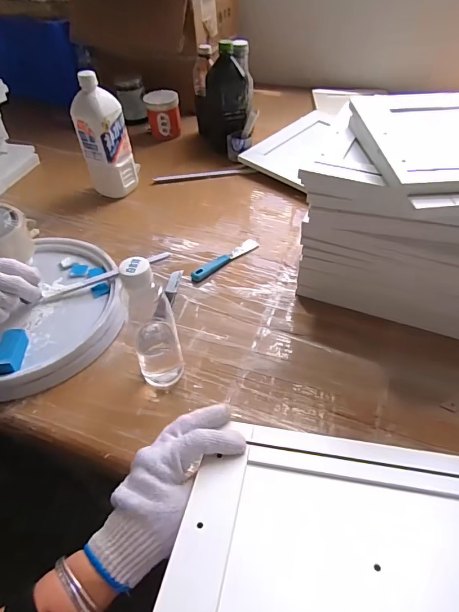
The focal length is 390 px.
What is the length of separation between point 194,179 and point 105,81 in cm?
57.2

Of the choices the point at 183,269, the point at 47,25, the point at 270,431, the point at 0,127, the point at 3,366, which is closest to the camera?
the point at 270,431

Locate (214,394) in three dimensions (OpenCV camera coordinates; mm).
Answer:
(-20, 117, 518)

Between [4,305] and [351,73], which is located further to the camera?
[351,73]

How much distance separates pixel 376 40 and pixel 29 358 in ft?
5.73

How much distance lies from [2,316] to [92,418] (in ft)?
0.62

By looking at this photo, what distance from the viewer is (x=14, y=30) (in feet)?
3.66

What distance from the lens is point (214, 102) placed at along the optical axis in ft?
2.98

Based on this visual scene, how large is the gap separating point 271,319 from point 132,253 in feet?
0.95

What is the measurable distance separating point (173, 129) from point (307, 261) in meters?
0.65

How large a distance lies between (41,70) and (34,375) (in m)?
1.03

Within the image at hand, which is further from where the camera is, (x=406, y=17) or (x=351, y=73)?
(x=351, y=73)

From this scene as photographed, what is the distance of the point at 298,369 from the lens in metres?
0.53

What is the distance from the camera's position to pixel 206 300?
63.1 cm

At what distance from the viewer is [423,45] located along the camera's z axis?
147.8 centimetres

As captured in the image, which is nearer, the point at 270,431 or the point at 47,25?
the point at 270,431

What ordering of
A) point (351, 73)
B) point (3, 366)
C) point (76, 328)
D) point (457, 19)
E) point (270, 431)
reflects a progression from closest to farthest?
point (270, 431) < point (3, 366) < point (76, 328) < point (457, 19) < point (351, 73)

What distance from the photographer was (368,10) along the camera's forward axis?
1521 mm

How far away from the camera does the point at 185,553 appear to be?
275 mm

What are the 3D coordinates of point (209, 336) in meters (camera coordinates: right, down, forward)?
(-0.030, 0.046, 0.582)

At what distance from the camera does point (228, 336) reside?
58.2 cm

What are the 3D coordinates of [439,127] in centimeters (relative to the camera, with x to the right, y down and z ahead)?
(24.9, -21.1, 46.5)

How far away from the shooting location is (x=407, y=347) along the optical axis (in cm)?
58.7
